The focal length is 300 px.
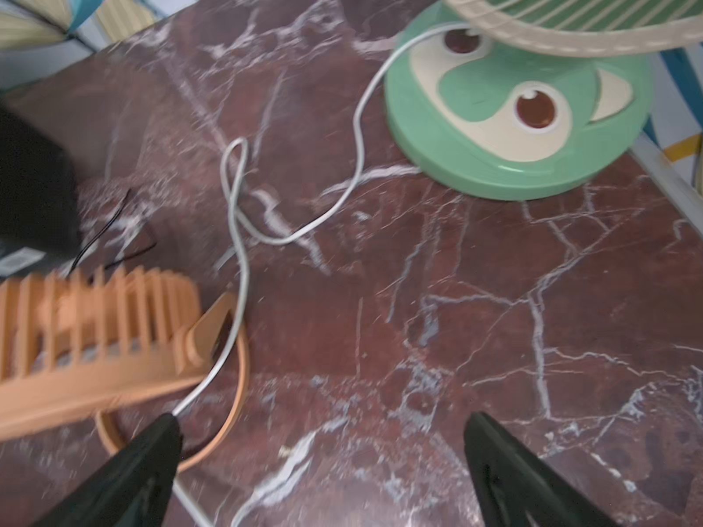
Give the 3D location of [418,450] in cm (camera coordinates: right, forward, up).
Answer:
(4.8, 22.6, -12.8)

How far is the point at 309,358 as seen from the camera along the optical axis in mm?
247

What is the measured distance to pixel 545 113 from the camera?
0.843ft

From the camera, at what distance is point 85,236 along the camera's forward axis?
0.290m

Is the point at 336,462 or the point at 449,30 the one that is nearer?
the point at 336,462

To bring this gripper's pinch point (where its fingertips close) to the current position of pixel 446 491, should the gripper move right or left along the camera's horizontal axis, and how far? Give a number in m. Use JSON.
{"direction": "right", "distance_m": 0.075}

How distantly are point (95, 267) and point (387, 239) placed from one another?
296 mm

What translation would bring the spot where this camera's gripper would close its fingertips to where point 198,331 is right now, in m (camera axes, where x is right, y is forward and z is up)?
(-0.085, 0.078, 0.010)

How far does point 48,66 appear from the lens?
0.379m

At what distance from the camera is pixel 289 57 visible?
0.333 meters

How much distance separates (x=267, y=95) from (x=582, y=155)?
0.983 feet

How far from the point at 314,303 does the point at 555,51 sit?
222 millimetres

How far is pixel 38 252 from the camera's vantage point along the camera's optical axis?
0.244 meters

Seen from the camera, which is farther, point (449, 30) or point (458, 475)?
point (449, 30)

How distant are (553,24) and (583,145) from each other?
0.116m

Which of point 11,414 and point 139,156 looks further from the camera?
point 139,156

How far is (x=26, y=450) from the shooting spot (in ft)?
0.789

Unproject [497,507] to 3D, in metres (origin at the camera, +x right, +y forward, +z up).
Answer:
(0.039, 0.086, -0.063)

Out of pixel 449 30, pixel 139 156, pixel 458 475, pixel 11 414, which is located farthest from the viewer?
pixel 139 156

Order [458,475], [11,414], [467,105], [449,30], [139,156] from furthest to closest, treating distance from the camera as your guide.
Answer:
[139,156], [449,30], [467,105], [458,475], [11,414]

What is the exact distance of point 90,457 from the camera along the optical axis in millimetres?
236

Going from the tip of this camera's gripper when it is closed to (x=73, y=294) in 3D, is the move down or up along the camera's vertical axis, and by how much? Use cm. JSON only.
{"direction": "up", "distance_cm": 3.5}

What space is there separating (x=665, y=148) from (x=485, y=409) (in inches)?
10.01

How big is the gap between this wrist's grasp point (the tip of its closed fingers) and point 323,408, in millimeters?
154

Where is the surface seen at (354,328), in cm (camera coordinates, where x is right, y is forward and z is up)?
(0.1, 25.1, -5.1)

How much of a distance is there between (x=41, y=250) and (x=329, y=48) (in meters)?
0.348

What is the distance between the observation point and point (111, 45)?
36.7cm
